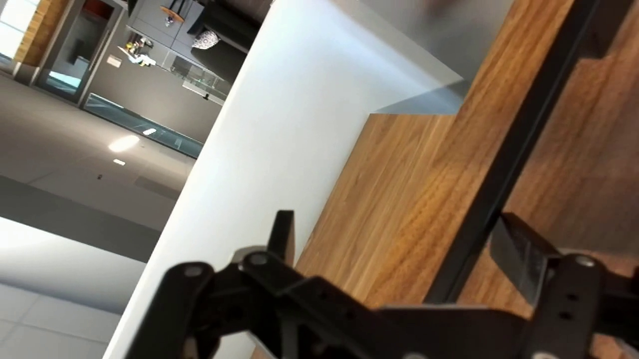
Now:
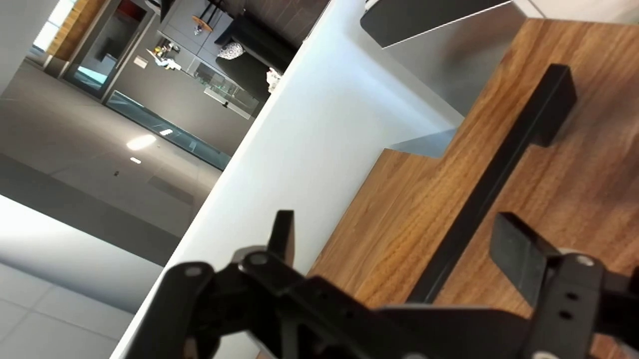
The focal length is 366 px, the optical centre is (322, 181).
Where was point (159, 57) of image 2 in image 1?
[132, 53]
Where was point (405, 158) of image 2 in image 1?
[392, 120]
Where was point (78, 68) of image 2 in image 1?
[49, 73]
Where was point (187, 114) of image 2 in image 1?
[169, 111]
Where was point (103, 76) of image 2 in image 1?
[76, 79]
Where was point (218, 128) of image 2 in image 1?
[202, 123]
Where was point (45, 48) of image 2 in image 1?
[12, 55]
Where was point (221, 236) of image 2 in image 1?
[203, 224]
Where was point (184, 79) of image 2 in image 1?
[161, 74]
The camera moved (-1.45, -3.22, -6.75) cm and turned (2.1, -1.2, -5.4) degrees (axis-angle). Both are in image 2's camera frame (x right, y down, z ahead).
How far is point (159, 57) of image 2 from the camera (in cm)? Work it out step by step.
Match in image 1: (132, 53)
Lens distortion: small
With the camera's turn undone = (132, 53) rotated by (-2.1, 1.2, 5.4) degrees = (156, 53)
Disparity in y = 53 - 57 = -4 px, too small to triangulate
Depth by eye ≈ 584.3 cm
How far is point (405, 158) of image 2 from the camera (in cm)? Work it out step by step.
Match in image 1: (392, 120)
Lens distortion: small
With the camera's turn undone = (392, 120) rotated by (-2.1, 1.2, 5.4) degrees = (404, 141)
Disparity in y = 141 - 158 = -17 px
Pixels from centre = 141 - 181 = -40 px
Depth = (focal length · move down - pixels from centre · move ahead) / disparity = (366 · (-3.22) - (-40) · (-6.75)) / (-17) = (-1178.52 - 270) / (-17) = -1448.52 / (-17) = 85.2 cm
